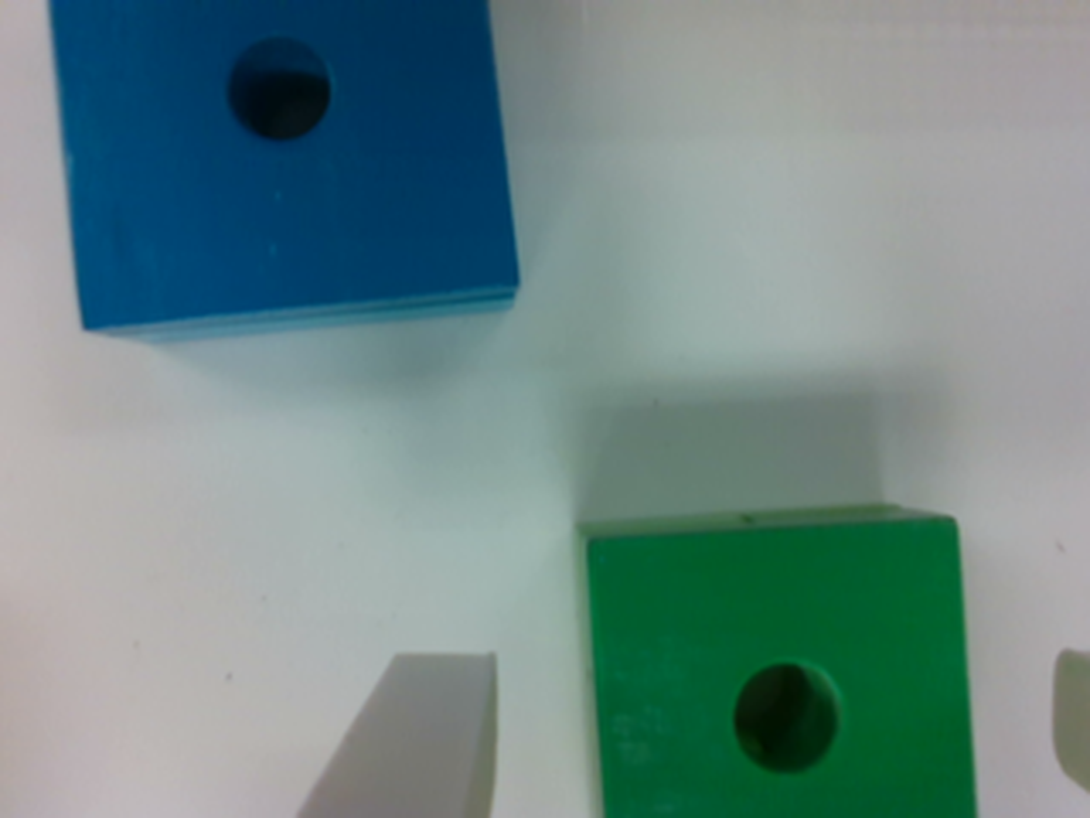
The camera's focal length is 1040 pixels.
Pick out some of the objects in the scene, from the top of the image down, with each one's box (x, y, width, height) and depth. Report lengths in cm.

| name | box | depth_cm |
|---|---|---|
| blue block | [51, 0, 467, 334] | 16.5 |
| green block | [586, 508, 392, 310] | 18.9 |

